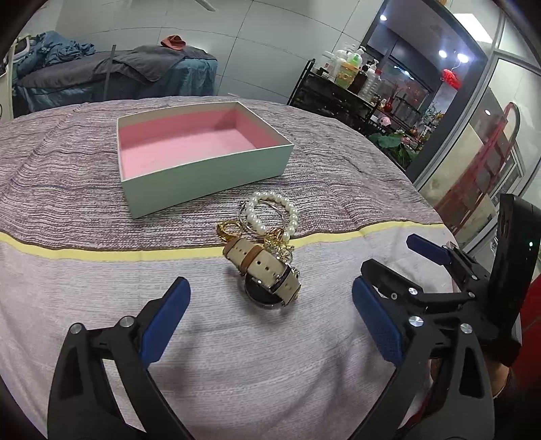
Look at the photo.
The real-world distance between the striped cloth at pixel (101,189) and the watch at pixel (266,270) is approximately 21 cm.
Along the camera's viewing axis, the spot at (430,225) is 34 cm out.
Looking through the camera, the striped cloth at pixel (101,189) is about 18 cm away.
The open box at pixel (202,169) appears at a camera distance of 19 cm.
